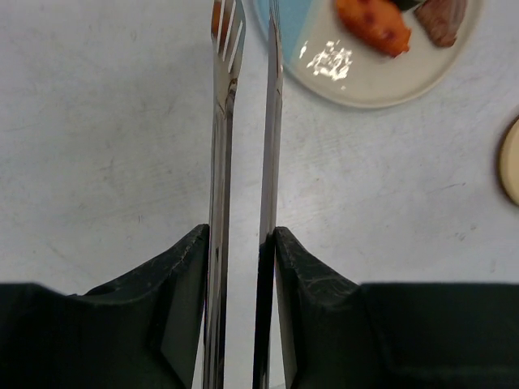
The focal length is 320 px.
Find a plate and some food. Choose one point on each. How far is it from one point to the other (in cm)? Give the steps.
Plate: at (325, 57), depth ~ 27.3 cm
Food: at (375, 20), depth ~ 25.3 cm
Difference in the image plane ~ 4.2 cm
Depth difference = 27.3 - 25.3 = 2.0 cm
Distance = sqrt(difference in the image plane**2 + depth difference**2) = sqrt(4.2**2 + 2.0**2) = 4.7 cm
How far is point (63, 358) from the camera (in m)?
0.042
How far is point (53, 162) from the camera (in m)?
0.262
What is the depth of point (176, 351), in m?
0.086
